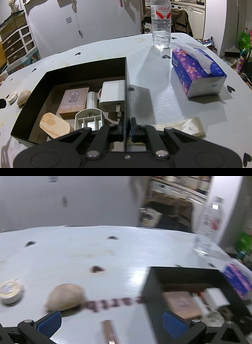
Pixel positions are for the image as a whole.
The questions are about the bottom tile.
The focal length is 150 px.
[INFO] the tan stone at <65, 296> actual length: 2.7 inches
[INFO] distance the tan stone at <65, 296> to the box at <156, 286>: 5.8 inches
